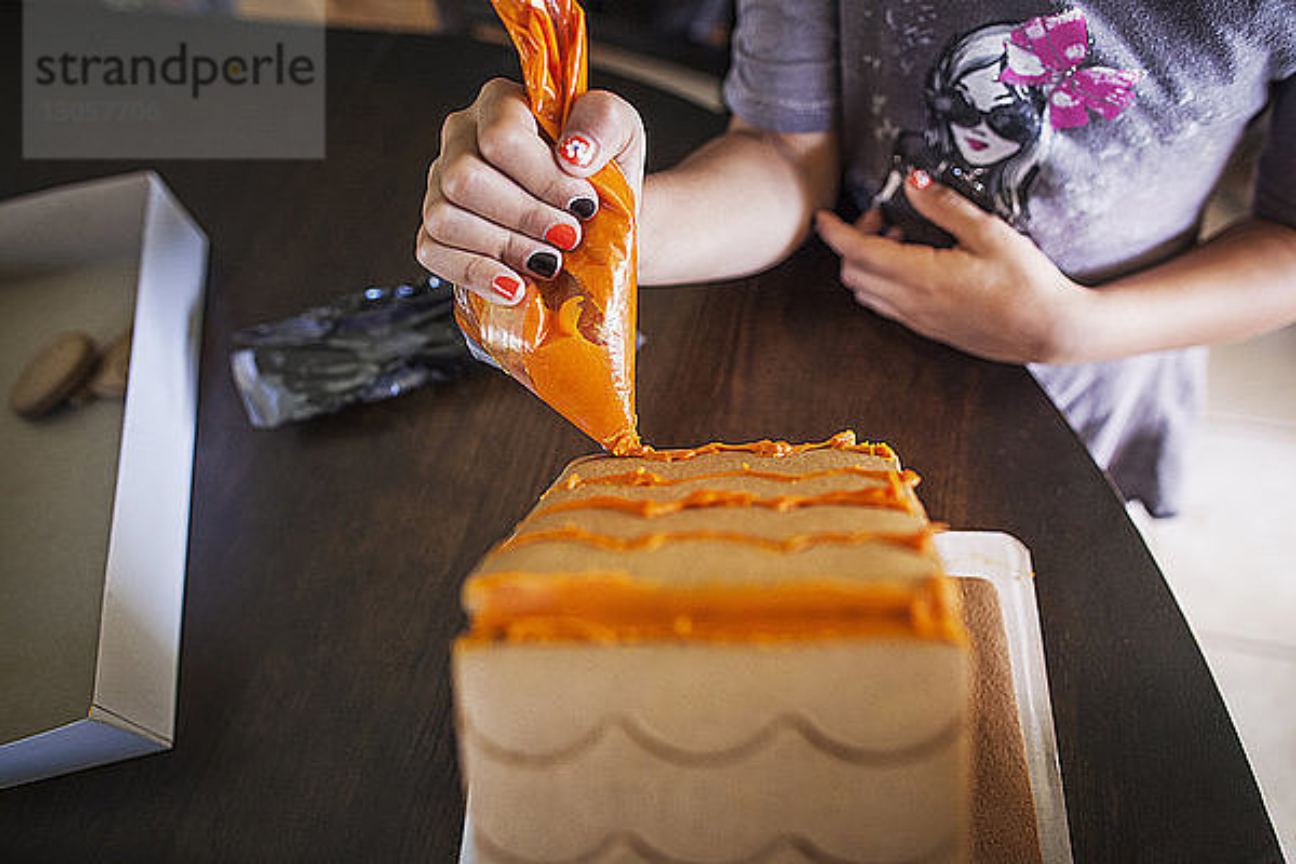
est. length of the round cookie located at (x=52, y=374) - 2.4 inches.
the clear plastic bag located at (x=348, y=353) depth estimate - 34.0 inches.
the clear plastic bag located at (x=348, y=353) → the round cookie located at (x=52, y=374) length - 7.0 inches.
